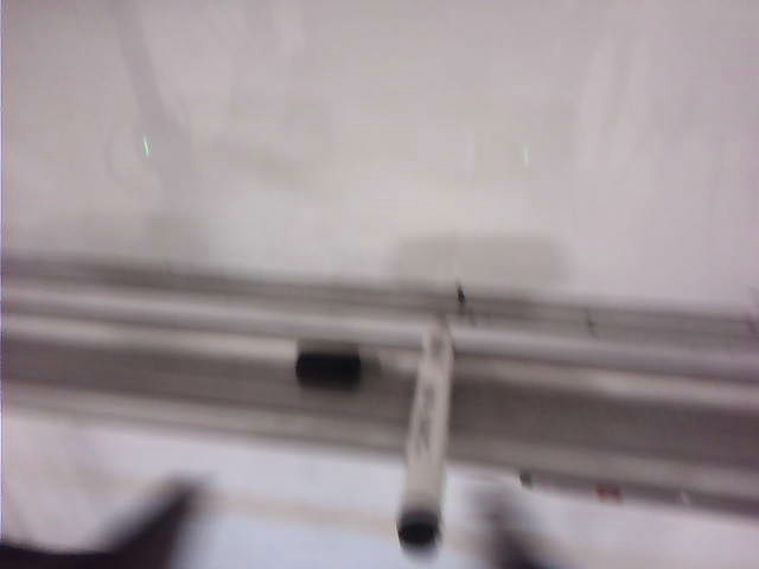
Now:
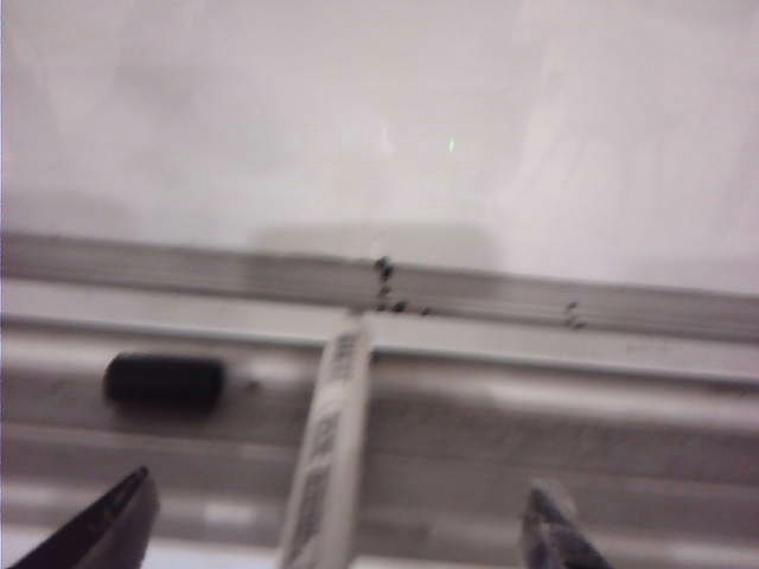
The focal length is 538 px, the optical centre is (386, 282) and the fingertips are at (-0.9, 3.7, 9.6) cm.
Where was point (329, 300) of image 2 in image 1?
[425, 315]
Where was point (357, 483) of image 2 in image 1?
[448, 428]
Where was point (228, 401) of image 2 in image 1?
[365, 383]
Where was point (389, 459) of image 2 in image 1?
[468, 420]
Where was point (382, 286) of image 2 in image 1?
[460, 307]
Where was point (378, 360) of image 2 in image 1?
[458, 357]
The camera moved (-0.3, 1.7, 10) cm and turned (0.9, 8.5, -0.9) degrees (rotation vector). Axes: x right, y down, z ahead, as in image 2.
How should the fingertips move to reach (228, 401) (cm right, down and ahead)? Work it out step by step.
In image 1: (365, 383)
Lens distortion: small
With the camera's turn undone = (365, 383) rotated by (-0.9, -8.5, 0.9) degrees = (282, 393)
Disparity in x = 282 - 228 = 54 px
Pixels from centre = 282 - 386 = -104 px
Depth = (focal length * move right - pixels from centre * move ahead) / disparity = (538 * (-0.3) - (-104) * 10) / 54 = (-161.4 - (-1040)) / 54 = 878.6 / 54 = 16.3 cm
Right of the camera = (x - centre x) * depth / focal length = (228 - 386) * 16.3 / 538 = -4.8 cm
Down from the camera = (y - centre y) * depth / focal length = (401 - 282) * 16.3 / 538 = 3.6 cm
From the fingertips = (right, down, depth) - fingertips = (-4.8, 3.6, 16.3) - (-0.9, 3.7, 9.6) = (-3.9, -0.1, 6.7) cm
If I closed now, would that point be between the fingertips? no
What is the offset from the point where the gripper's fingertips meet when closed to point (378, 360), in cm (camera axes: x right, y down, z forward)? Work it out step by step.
In image 1: (458, 357)
Lens distortion: small
With the camera's turn undone = (458, 357) rotated by (-0.9, -8.5, 0.9) degrees = (377, 365)
Disparity in y = 365 - 360 = 5 px, too small to triangulate
Depth: about 18.5 cm
Right of the camera = (x - centre x) * depth / focal length = (378 - 386) * 18.5 / 538 = -0.3 cm
Down from the camera = (y - centre y) * depth / focal length = (360 - 282) * 18.5 / 538 = 2.7 cm
From the fingertips = (right, down, depth) - fingertips = (-0.3, 2.7, 18.5) - (-0.9, 3.7, 9.6) = (0.6, -1.0, 8.9) cm
If I closed now, would that point be between the fingertips? no
